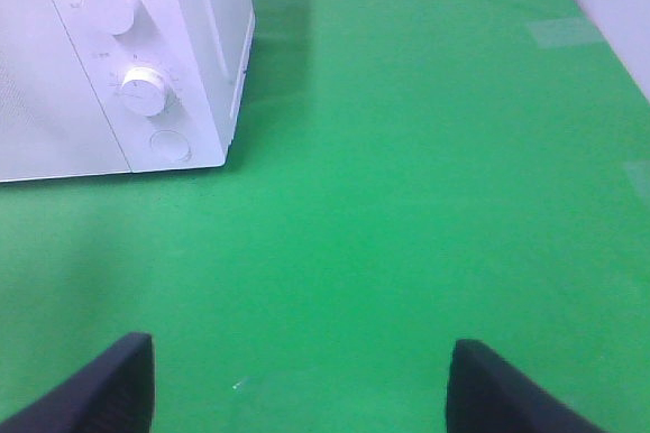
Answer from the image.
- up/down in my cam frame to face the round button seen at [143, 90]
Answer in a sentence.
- The answer is up.
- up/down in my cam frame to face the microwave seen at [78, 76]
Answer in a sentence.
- The answer is up.
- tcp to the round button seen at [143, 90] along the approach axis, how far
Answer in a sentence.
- That'd be 36.1 centimeters.
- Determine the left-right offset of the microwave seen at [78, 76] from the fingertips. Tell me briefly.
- Close to 17.6 centimeters left.
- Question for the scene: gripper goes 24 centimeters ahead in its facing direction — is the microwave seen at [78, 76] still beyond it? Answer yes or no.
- Yes.
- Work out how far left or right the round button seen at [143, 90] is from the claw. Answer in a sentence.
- I'd say 12.1 centimeters left.
